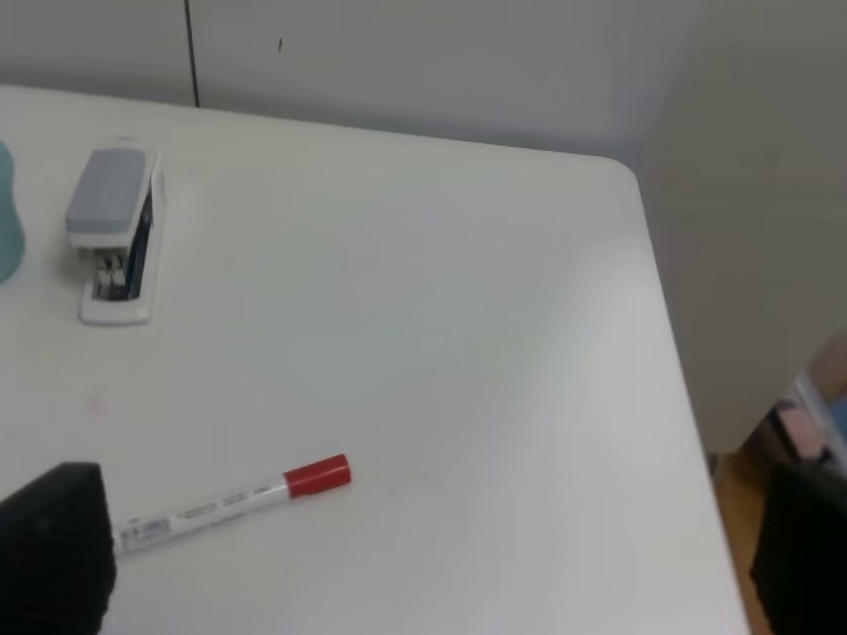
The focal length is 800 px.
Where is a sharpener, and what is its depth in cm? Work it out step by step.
Location: (7, 213)
Edges: (12, 159), (12, 274)
Size in pixels = 274 - 159 = 115 px
Physical size ~ 7.7 cm
Distance = focal length * physical size / size in pixels = 800 * 7.7 / 115 = 53.6 cm
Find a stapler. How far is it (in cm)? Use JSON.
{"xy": [117, 232], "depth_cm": 51.0}
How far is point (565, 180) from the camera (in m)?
0.710
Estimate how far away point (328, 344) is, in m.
0.549
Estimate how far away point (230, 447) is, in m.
0.487
